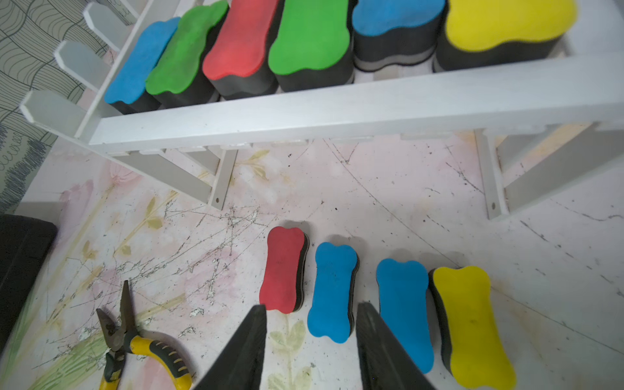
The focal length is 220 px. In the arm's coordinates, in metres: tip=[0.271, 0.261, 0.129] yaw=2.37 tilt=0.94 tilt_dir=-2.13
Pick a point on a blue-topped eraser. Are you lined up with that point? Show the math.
Blue-topped eraser: pixel (330, 316)
Where the gripper would land if lowered straight down: (342, 309)
Error right in the picture ≈ -0.010 m
Error up in the picture ≈ -0.004 m
Picture right, in the arm's axes = (cos(yaw), sin(yaw)) = (cos(2.37), sin(2.37)) = (-0.717, 0.697)
Picture up, in the arm's axes = (-sin(yaw), cos(yaw)) = (-0.697, -0.717)
Move = error right × picture right + error up × picture up = -0.010 × (-0.717, 0.697) + (-0.004) × (-0.697, -0.717) = (0.010, -0.004) m
Target = tip + move = (0.271, 0.261) + (0.010, -0.004) = (0.281, 0.257) m
Distance to move = √(0.010² + (-0.004)²) = 0.011 m
Lined up (within 0.02 m)? 0.011 < 0.02, so yes
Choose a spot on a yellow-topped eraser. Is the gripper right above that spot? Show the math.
Yellow-topped eraser: pixel (475, 359)
Where the gripper would land if lowered straight down: (342, 309)
Error right in the picture ≈ 0.087 m
Error up in the picture ≈ -0.027 m
Picture right, in the arm's axes = (cos(yaw), sin(yaw)) = (cos(2.37), sin(2.37)) = (-0.717, 0.697)
Picture up, in the arm's axes = (-sin(yaw), cos(yaw)) = (-0.697, -0.717)
Move = error right × picture right + error up × picture up = 0.087 × (-0.717, 0.697) + (-0.027) × (-0.697, -0.717) = (-0.044, 0.080) m
Target = tip + move = (0.271, 0.261) + (-0.044, 0.080) = (0.227, 0.341) m
Distance to move = √((-0.044)² + 0.080²) = 0.091 m
Lined up (within 0.02 m)? 0.091 ≥ 0.02, so no
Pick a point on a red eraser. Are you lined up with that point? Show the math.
Red eraser: pixel (287, 241)
Where the gripper would land if lowered straight down: (342, 309)
Error right in the picture ≈ -0.051 m
Error up in the picture ≈ 0.055 m
Picture right, in the arm's axes = (cos(yaw), sin(yaw)) = (cos(2.37), sin(2.37)) = (-0.717, 0.697)
Picture up, in the arm's axes = (-sin(yaw), cos(yaw)) = (-0.697, -0.717)
Move = error right × picture right + error up × picture up = -0.051 × (-0.717, 0.697) + 0.055 × (-0.697, -0.717) = (-0.002, -0.075) m
Target = tip + move = (0.271, 0.261) + (-0.002, -0.075) = (0.269, 0.186) m
Distance to move = √((-0.002)² + (-0.075)²) = 0.075 m
Lined up (within 0.02 m)? 0.075 ≥ 0.02, so no
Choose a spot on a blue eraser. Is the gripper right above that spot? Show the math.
Blue eraser: pixel (126, 88)
Where the gripper would land if lowered straight down: (342, 309)
Error right in the picture ≈ -0.108 m
Error up in the picture ≈ 0.117 m
Picture right, in the arm's axes = (cos(yaw), sin(yaw)) = (cos(2.37), sin(2.37)) = (-0.717, 0.697)
Picture up, in the arm's axes = (-sin(yaw), cos(yaw)) = (-0.697, -0.717)
Move = error right × picture right + error up × picture up = -0.108 × (-0.717, 0.697) + 0.117 × (-0.697, -0.717) = (-0.004, -0.159) m
Target = tip + move = (0.271, 0.261) + (-0.004, -0.159) = (0.267, 0.102) m
Distance to move = √((-0.004)² + (-0.159)²) = 0.159 m
Lined up (within 0.02 m)? 0.159 ≥ 0.02, so no
